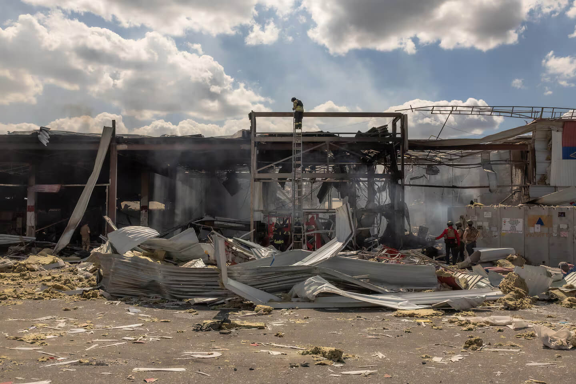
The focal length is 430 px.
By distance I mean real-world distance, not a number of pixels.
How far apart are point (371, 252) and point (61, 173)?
57.8ft

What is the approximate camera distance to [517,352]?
199 inches

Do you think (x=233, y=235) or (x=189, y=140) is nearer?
(x=189, y=140)

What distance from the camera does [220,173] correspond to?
88.4 ft

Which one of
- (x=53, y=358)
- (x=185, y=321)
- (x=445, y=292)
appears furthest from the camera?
(x=445, y=292)

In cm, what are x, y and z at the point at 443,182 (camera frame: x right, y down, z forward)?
(1425, -84, 3912)

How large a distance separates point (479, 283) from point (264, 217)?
10.5m

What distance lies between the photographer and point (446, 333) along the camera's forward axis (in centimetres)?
601

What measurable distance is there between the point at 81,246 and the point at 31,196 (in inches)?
124

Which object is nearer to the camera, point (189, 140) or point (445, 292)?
point (445, 292)

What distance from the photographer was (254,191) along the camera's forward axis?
17.7 m

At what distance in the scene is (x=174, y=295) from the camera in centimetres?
844

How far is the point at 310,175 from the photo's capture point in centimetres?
1733

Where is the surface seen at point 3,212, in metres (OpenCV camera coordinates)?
(-14.84, 1.04, 22.22)

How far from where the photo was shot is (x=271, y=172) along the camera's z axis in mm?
23234

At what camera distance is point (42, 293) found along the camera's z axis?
9117 millimetres

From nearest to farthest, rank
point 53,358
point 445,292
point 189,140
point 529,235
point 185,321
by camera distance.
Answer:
1. point 53,358
2. point 185,321
3. point 445,292
4. point 529,235
5. point 189,140

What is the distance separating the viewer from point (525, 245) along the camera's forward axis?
1330 centimetres

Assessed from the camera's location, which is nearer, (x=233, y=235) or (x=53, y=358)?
(x=53, y=358)

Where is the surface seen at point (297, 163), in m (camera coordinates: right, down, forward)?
(0.36, -1.14, 17.12)

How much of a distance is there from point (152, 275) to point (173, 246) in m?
3.01

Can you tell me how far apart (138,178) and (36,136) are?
803 centimetres

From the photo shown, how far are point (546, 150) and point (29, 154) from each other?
2290 centimetres
